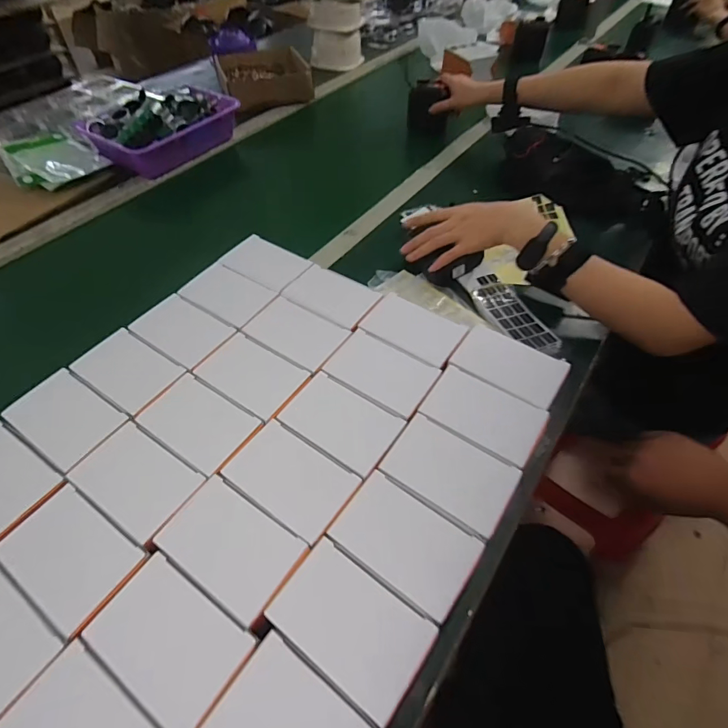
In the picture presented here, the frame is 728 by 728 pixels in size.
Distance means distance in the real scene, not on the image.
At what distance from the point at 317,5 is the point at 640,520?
1.56m

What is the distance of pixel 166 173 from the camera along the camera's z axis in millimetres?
879

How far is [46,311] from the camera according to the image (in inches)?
31.02

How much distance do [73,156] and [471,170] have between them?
0.80m

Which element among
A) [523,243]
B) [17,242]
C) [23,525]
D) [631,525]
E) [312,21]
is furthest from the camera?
[312,21]

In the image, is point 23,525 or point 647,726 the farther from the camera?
point 647,726

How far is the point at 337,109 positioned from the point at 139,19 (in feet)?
4.33

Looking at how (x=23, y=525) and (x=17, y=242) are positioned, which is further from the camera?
(x=17, y=242)

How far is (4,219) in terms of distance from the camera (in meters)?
0.82

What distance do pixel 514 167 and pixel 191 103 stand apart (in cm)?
66.4

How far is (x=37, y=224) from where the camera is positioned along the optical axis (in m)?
0.77

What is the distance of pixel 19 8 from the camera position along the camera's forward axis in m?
1.87

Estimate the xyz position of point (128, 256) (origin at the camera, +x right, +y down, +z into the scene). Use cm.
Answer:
(-47.7, -21.8, 88.2)

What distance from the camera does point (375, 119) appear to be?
131.0 cm

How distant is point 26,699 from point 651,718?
128.8 cm

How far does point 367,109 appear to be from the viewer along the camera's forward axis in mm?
1288

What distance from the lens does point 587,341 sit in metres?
0.57

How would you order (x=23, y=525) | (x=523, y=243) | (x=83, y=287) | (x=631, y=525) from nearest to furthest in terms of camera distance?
(x=23, y=525)
(x=523, y=243)
(x=83, y=287)
(x=631, y=525)

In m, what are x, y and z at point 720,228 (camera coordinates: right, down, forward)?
(0.457, -0.173, 0.557)

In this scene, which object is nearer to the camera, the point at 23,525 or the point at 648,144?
the point at 23,525

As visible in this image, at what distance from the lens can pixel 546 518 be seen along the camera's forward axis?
1.20 m

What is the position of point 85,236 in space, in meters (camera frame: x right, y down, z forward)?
(-0.518, -0.237, 0.811)

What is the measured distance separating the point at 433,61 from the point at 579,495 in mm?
1259
